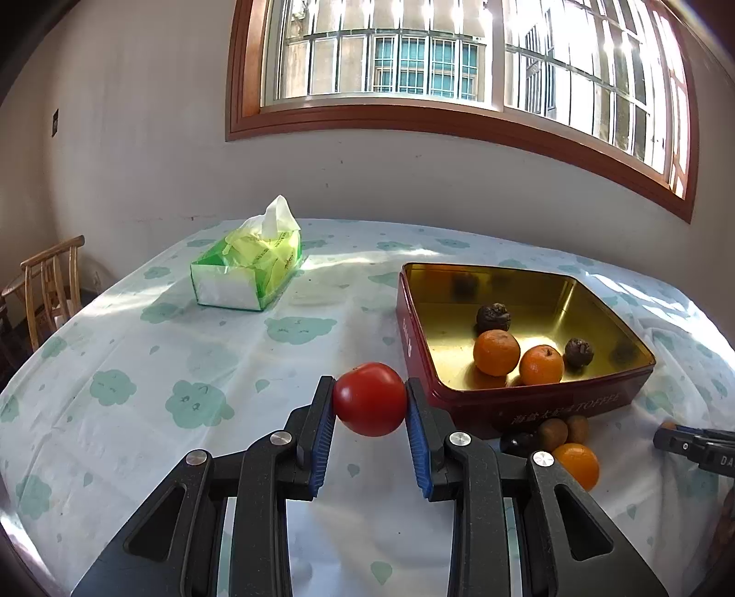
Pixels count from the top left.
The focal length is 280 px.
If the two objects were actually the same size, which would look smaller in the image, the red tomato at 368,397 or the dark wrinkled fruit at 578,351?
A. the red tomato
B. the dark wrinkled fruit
B. the dark wrinkled fruit
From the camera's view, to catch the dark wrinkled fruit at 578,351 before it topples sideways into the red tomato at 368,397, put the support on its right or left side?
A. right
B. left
B. left
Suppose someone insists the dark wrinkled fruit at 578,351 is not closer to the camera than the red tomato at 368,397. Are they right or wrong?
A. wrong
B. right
B. right
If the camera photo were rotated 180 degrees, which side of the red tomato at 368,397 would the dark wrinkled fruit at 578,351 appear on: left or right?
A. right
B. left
B. left
